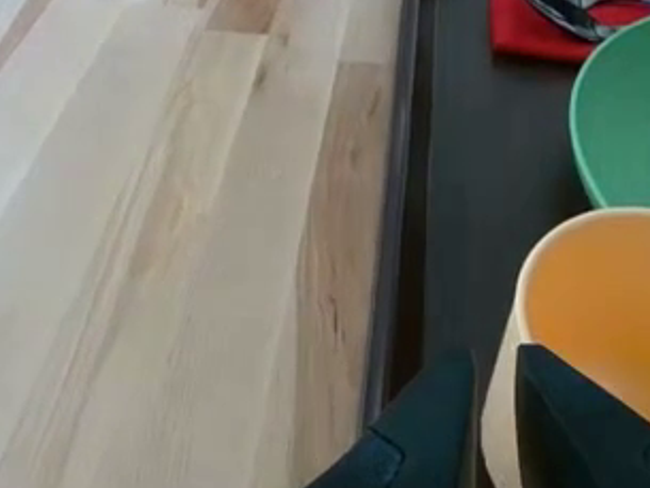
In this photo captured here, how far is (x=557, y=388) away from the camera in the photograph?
8.4cm

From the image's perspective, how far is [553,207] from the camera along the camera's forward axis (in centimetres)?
32.6

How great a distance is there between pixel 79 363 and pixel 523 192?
0.692 ft

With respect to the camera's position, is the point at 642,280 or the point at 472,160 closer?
the point at 642,280

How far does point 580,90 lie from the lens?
1.069 feet

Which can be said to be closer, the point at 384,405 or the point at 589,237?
the point at 589,237

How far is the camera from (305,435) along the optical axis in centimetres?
25.9

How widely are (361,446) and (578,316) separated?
0.179 meters

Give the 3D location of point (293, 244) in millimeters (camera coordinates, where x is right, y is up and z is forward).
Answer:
(-13, 0, 320)

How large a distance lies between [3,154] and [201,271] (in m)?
0.127

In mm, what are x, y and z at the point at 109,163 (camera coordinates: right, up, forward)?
(-102, 39, 358)

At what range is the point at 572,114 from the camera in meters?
0.311

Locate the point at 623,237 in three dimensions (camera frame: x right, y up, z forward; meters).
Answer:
(0.094, 0.002, 0.205)

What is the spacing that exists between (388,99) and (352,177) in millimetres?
66

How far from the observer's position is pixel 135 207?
0.338 meters

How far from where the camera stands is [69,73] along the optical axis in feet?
1.331

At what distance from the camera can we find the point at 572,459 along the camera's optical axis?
0.236 feet

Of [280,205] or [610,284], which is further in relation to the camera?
[280,205]

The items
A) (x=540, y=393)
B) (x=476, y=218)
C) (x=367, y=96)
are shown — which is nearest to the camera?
(x=540, y=393)

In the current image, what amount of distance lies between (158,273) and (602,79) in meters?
0.235

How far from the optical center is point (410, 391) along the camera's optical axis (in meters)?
0.087

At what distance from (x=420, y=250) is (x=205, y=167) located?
0.386 feet

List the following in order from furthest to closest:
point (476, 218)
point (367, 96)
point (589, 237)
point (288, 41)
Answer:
point (288, 41)
point (367, 96)
point (476, 218)
point (589, 237)
